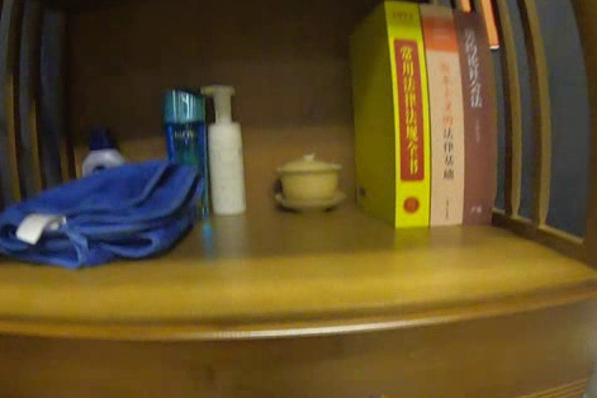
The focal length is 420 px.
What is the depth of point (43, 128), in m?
0.472
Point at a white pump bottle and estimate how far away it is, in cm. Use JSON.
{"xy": [224, 150], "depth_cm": 51.7}
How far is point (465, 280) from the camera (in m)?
0.259
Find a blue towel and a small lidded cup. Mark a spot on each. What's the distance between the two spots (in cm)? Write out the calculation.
Blue towel: at (100, 213), depth ~ 34.1 cm
Small lidded cup: at (309, 181), depth ~ 49.2 cm
Gap across the image ~ 20.2 cm
Depth gap = 49.2 - 34.1 = 15.1 cm
Distance = sqrt(gap across the image**2 + depth gap**2) = sqrt(20.2**2 + 15.1**2) = 25.2 cm
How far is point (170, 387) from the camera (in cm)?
23.5
